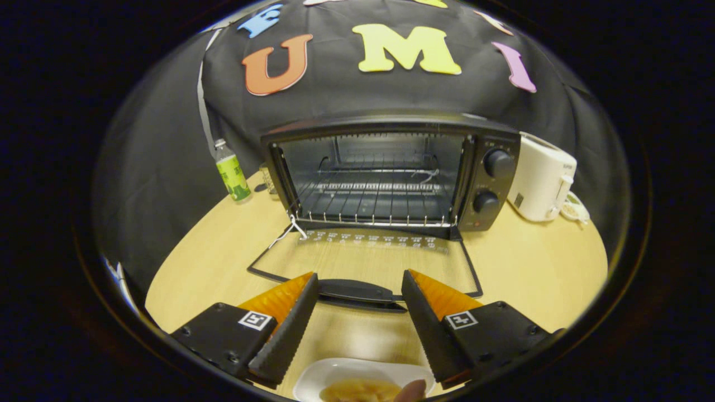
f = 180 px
### distance the surface at (273, 85) and the black toaster oven at pixel (391, 173)
545 mm

### how far is the surface at (208, 182) from the surface at (451, 230) in real life
854 mm

### Camera distance of the black toaster oven at pixel (391, 173)?
389 mm

### I want to know how far the surface at (411, 288) is from the camera.
118 mm

### If you stretched a string from the surface at (335, 98) straight to the surface at (482, 143), how long would it be?
484 mm

### Tell me: the surface at (208, 182) or the surface at (451, 230), which is nearer the camera?
the surface at (451, 230)

